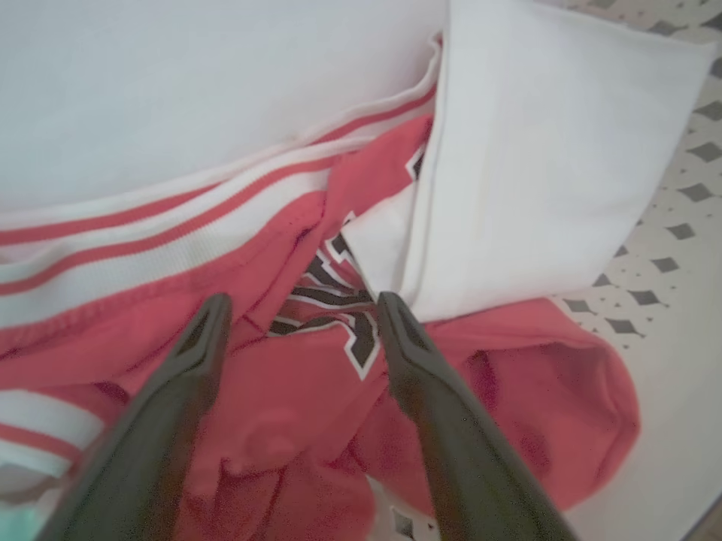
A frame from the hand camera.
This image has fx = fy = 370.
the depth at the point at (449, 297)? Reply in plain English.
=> The range from the camera to the point at (449, 297) is 120 mm.
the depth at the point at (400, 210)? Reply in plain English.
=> The range from the camera to the point at (400, 210) is 118 mm.
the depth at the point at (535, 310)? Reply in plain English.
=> The range from the camera to the point at (535, 310) is 131 mm.
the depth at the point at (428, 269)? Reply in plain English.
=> The range from the camera to the point at (428, 269) is 116 mm.
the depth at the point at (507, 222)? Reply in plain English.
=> The range from the camera to the point at (507, 222) is 126 mm.
